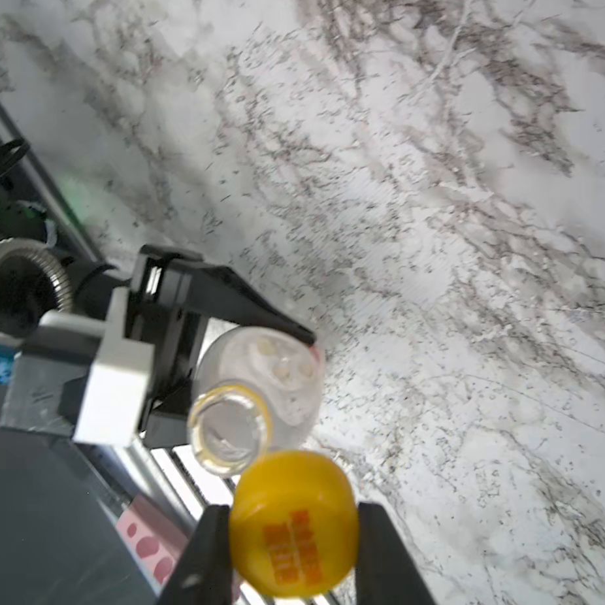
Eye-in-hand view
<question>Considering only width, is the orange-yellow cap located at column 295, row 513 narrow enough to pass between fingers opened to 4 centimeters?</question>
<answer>Yes.</answer>
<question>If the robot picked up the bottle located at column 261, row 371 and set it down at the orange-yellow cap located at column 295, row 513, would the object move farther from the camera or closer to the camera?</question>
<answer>Closer.</answer>
